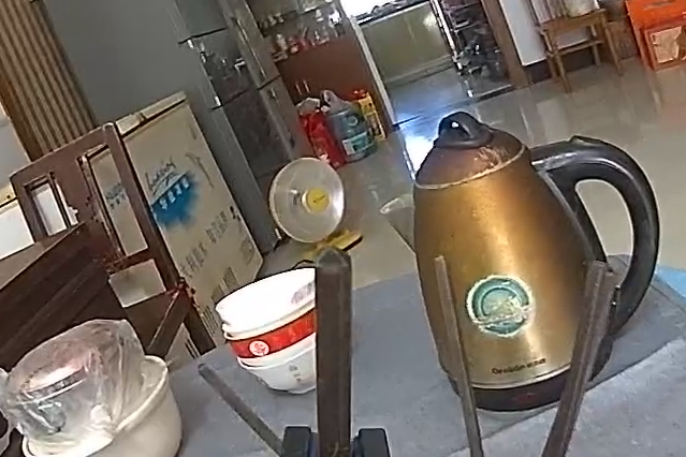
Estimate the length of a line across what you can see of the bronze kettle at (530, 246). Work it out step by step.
Actual size ~ 22.1 cm
Edge pixels: (497, 410), (551, 145)
Size in the image = sqrt((551 - 497)**2 + (410 - 145)**2) = 270 px
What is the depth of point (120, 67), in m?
2.93
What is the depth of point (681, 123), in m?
2.61
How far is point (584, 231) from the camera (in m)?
0.51
